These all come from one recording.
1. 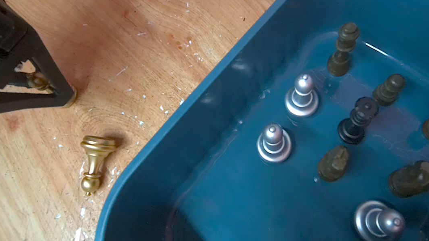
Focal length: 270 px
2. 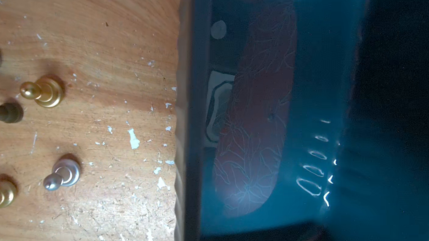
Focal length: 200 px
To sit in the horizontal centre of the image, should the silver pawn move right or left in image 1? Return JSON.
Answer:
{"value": "left"}
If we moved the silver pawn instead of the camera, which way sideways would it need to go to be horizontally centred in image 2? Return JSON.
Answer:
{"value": "right"}
